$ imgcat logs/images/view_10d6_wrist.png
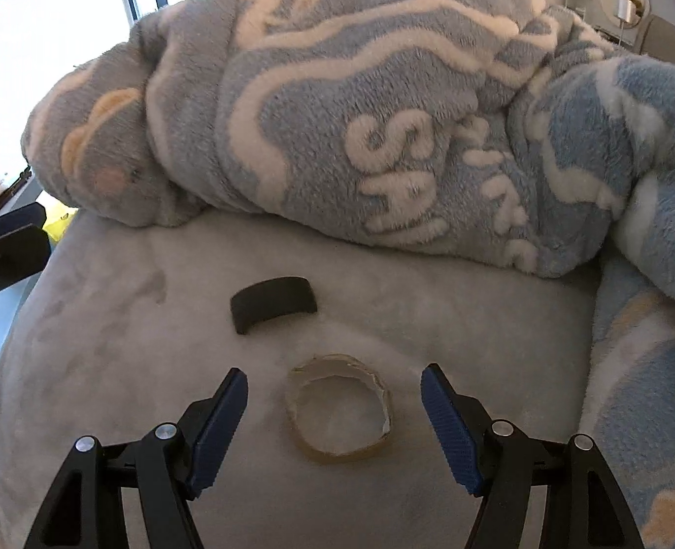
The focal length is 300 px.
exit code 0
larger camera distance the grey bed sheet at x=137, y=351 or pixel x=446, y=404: The grey bed sheet at x=137, y=351.
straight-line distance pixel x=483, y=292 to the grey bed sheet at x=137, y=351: 216 mm.
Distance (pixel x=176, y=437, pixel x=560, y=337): 201 mm.
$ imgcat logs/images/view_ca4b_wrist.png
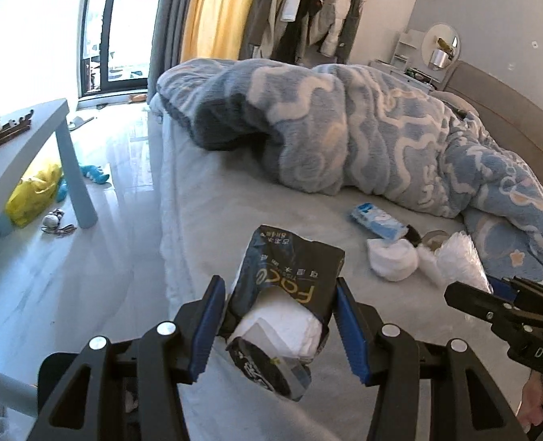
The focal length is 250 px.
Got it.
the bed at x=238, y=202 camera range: 281 mm.
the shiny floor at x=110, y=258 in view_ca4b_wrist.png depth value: 654 mm.
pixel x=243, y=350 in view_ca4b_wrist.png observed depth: 88 mm.
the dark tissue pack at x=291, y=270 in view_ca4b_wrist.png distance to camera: 116 mm.
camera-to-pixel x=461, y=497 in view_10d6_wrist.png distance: 99 mm.
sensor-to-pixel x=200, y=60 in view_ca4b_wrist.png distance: 731 mm.
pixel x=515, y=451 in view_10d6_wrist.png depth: 59 mm.
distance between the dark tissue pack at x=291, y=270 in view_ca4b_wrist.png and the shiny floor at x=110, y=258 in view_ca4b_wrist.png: 751 mm.
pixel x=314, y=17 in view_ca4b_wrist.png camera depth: 1396 mm.
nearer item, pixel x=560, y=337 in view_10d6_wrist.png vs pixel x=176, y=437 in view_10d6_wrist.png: Pixel x=176, y=437 in view_10d6_wrist.png.
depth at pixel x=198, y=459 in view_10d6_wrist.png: 63 mm.
